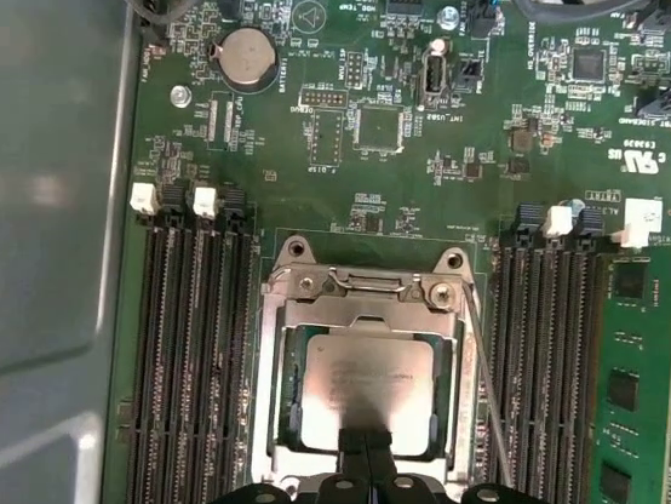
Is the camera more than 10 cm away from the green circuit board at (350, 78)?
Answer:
Yes
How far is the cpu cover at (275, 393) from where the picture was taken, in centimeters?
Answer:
That's 16.6 cm.
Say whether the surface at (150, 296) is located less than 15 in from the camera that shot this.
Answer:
Yes
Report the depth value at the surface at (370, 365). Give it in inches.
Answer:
6.3 in from the camera.
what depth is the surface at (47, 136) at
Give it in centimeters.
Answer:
Roughly 13.1 cm.
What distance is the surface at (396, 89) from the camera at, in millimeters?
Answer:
Somewhere near 174 mm.
